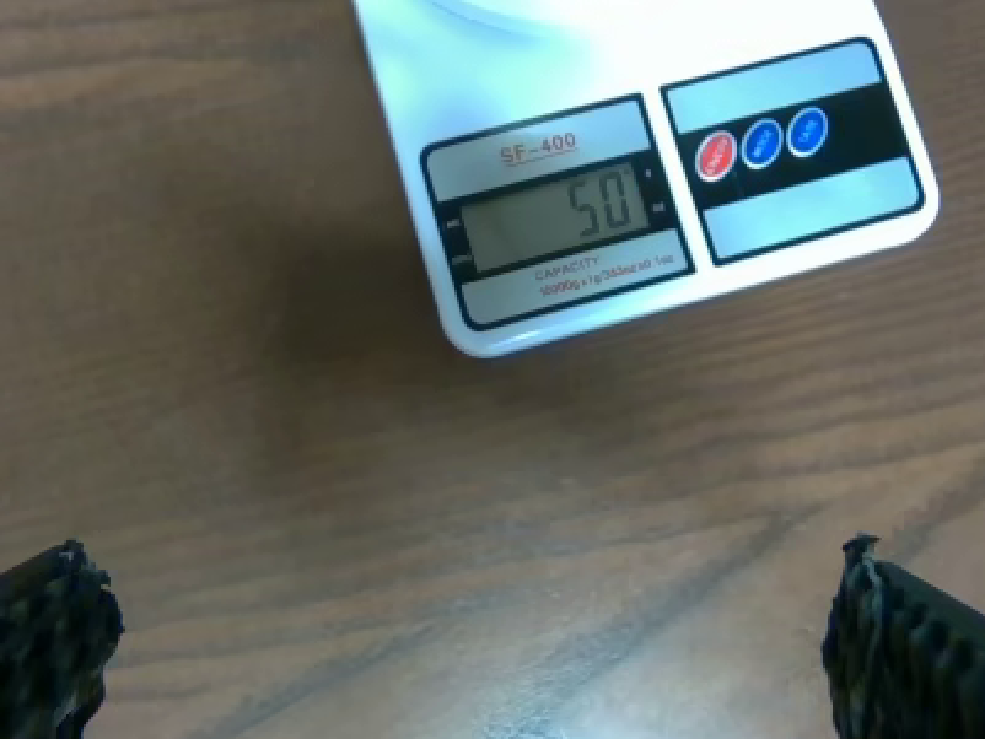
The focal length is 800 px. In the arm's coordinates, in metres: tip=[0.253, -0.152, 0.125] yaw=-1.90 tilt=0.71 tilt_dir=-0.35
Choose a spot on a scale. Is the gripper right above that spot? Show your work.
Scale: pixel (654, 128)
Spot straight below the gripper: (462, 565)
Gap right in the image ≈ 0.053 m
Gap up in the image ≈ 0.122 m
Image right, in the arm's axes = (cos(yaw), sin(yaw)) = (cos(-1.90), sin(-1.90)) = (-0.323, -0.946)
Image up, in the arm's axes = (-sin(yaw), cos(yaw)) = (0.946, -0.323)
Move = gap right * image right + gap up * image up = 0.053 * (-0.323, -0.946) + 0.122 * (0.946, -0.323) = (0.098, -0.090) m
Goal = tip + move = (0.253, -0.152) + (0.098, -0.090) = (0.351, -0.242) m
Distance to move = sqrt(0.098^2 + (-0.090)^2) = 0.133 m
Lined up (within 0.02 m)? 0.133 >= 0.02, so no
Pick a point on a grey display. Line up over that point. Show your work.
Grey display: pixel (583, 209)
Spot straight below the gripper: (462, 565)
Gap right in the image ≈ 0.033 m
Gap up in the image ≈ 0.098 m
Image right, in the arm's axes = (cos(yaw), sin(yaw)) = (cos(-1.90), sin(-1.90)) = (-0.323, -0.946)
Image up, in the arm's axes = (-sin(yaw), cos(yaw)) = (0.946, -0.323)
Move = gap right * image right + gap up * image up = 0.033 * (-0.323, -0.946) + 0.098 * (0.946, -0.323) = (0.082, -0.063) m
Goal = tip + move = (0.253, -0.152) + (0.082, -0.063) = (0.335, -0.215) m
Distance to move = sqrt(0.082^2 + (-0.063)^2) = 0.103 m
Lined up before moving (within 0.02 m)? 0.103 >= 0.02, so no
